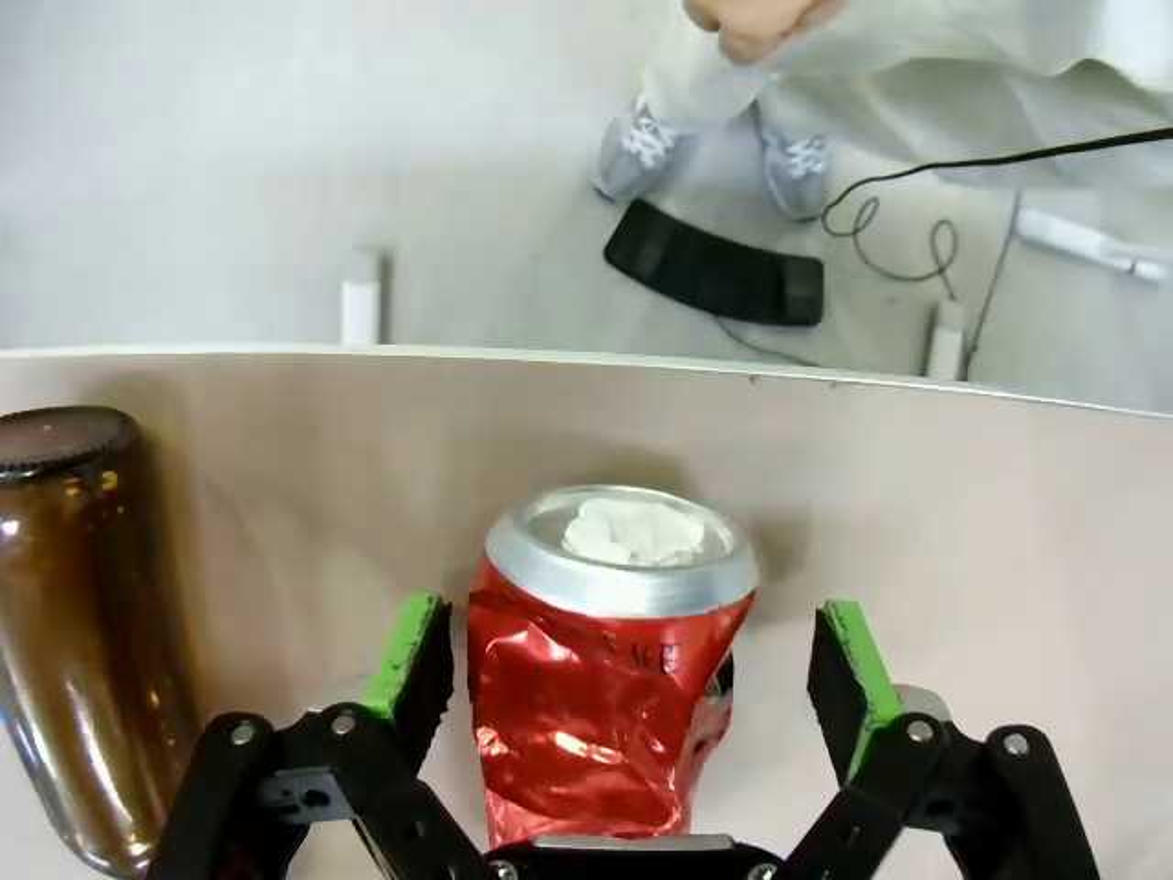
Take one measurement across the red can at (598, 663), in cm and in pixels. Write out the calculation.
Physical size ≈ 5.0 cm
Endpoints: (469, 669), (731, 658)
Size in the image = √((731 - 469)² + (669 - 658)²) = 262 px
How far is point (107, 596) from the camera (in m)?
0.11
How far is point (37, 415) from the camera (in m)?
0.12
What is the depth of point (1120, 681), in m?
0.18
